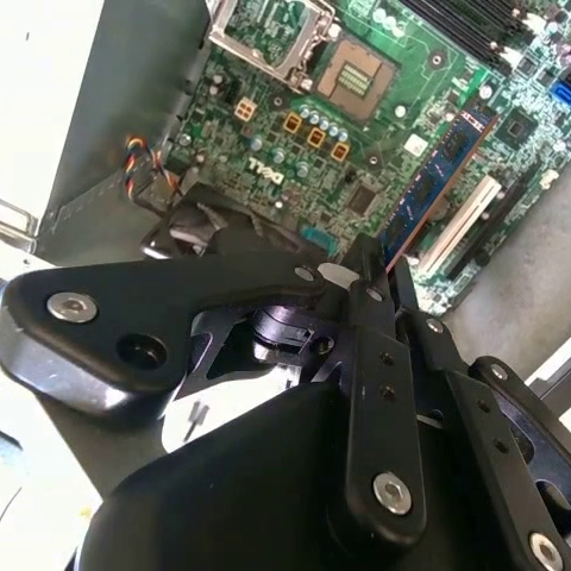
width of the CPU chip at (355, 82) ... 4 centimetres
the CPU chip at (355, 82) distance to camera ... 30 centimetres
